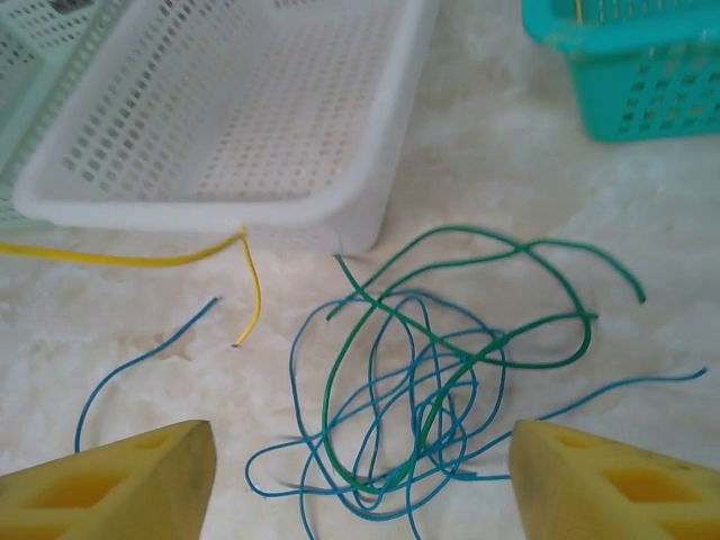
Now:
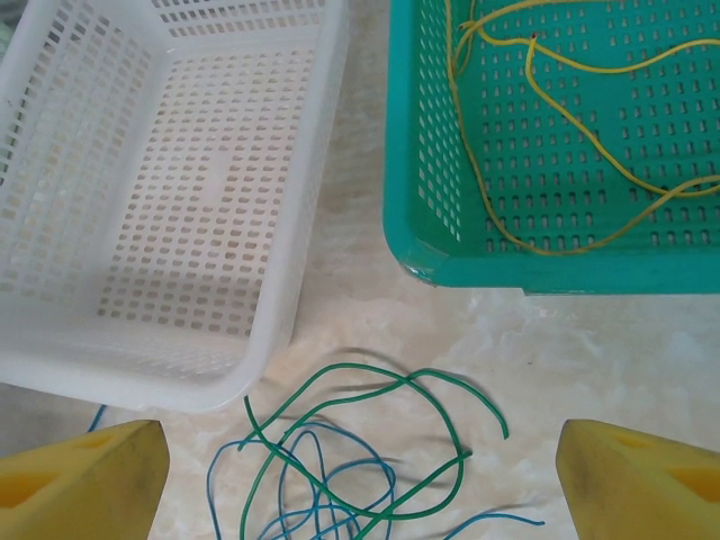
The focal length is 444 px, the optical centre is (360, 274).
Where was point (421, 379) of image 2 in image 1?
[536, 249]
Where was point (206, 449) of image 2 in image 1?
[291, 325]
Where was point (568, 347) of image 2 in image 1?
[715, 210]
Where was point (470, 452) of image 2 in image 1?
[597, 316]
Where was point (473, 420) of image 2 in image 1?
[599, 286]
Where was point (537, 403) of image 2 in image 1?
[679, 266]
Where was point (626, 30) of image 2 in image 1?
out of view
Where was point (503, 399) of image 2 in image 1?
[636, 265]
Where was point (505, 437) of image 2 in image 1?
[641, 301]
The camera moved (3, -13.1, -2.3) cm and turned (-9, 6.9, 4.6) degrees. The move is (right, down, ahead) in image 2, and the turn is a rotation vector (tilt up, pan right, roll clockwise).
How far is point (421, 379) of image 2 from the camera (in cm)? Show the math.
Same point in image 1: (536, 249)
Lens distortion: small
With the camera's turn undone = (536, 249) rotated by (9, -6.9, -4.6) degrees = (475, 168)
Shift in y = 168 - 379 = -211 px
Pixels from centre = 168 - 274 = -106 px
Depth = (focal length * move down - pixels from centre * move ahead) / shift = (444 * (-13.1) - (-106) * (-2.3)) / (-211) = (-5816.4 - 243.8) / (-211) = -6060.2 / (-211) = 28.7 cm
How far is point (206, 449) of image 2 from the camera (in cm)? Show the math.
Same point in image 1: (291, 325)
Lens distortion: small
With the camera's turn undone = (291, 325) rotated by (9, -6.9, -4.6) degrees = (237, 263)
Shift in y = 263 - 449 = -186 px
Pixels from centre = 263 - 274 = -11 px
Depth = (focal length * move down - pixels from centre * move ahead) / shift = (444 * (-13.1) - (-11) * (-2.3)) / (-186) = (-5816.4 - 25.3) / (-186) = -5841.7 / (-186) = 31.4 cm
